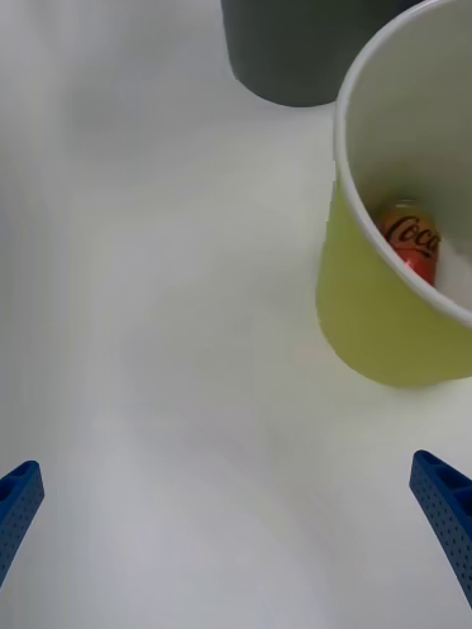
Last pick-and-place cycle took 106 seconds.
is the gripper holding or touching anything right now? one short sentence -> No, the gripper is open and empty.
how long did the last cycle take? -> 106 seconds
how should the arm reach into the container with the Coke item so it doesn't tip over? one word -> Slowly
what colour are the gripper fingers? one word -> Blue
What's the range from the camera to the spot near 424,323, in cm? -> 23.9
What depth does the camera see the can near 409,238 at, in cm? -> 40.3
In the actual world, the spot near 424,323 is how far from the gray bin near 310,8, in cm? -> 30.3
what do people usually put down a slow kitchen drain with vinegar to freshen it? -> Baking soda
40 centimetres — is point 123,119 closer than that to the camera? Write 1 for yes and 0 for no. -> 0
